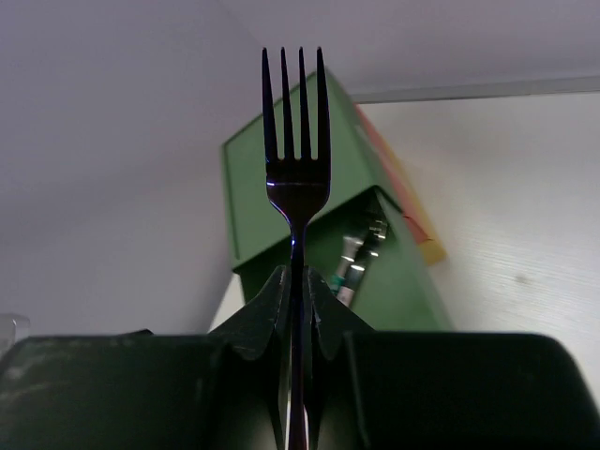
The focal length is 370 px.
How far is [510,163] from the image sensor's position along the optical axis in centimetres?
48.7

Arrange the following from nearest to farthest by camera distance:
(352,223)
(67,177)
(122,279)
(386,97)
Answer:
(352,223), (67,177), (122,279), (386,97)

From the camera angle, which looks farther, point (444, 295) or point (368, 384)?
point (444, 295)

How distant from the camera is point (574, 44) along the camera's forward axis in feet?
1.48

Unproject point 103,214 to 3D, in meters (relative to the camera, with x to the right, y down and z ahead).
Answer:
(-0.307, -0.015, 0.584)

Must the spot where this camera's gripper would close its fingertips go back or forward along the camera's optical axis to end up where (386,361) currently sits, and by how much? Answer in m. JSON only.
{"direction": "back", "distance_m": 0.116}

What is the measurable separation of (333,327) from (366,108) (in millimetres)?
660

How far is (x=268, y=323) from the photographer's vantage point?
87 mm

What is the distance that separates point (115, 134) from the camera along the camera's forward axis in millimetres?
576

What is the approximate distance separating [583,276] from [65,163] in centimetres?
67.7

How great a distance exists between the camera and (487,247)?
0.46 m

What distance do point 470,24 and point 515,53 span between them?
7.7cm

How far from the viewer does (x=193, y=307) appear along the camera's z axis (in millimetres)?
733

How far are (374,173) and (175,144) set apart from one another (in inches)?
16.86

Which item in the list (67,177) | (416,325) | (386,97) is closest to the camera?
(416,325)

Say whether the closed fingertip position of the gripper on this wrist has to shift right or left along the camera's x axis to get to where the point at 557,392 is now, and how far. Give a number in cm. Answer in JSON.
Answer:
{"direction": "right", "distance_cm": 2.1}

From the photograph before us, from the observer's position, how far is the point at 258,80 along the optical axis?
74.6 cm

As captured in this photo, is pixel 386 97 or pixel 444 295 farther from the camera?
pixel 386 97

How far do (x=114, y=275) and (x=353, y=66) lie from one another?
21.86 inches

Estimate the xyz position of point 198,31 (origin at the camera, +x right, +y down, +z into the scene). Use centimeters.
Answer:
(-17.2, -33.6, 64.0)

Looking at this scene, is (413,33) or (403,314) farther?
(413,33)

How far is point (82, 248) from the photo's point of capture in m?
0.57

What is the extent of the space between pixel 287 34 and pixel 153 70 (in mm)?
246

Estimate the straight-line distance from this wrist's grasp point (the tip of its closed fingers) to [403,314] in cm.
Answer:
23.2

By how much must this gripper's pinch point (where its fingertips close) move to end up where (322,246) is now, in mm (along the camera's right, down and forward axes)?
(30, 5, 273)

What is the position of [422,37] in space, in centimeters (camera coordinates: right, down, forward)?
(18.5, -27.5, 54.0)

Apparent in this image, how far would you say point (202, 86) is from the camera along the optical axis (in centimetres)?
66.6
